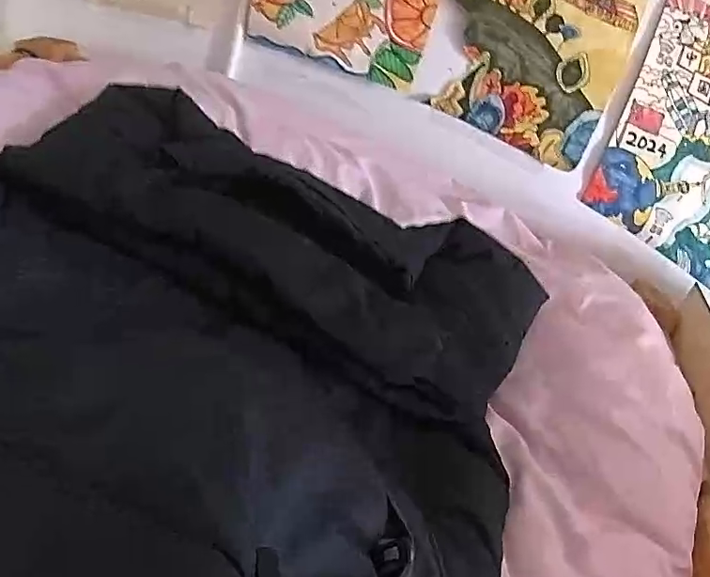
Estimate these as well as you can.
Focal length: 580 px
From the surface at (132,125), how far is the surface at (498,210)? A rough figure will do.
0.47m.
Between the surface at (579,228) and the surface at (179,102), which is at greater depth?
The surface at (579,228).
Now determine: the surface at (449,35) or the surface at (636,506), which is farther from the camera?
The surface at (449,35).
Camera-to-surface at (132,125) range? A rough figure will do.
0.54m.
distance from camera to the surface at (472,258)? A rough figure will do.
0.55m.
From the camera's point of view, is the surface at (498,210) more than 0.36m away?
Yes.
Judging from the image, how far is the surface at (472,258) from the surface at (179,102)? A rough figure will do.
0.34m.
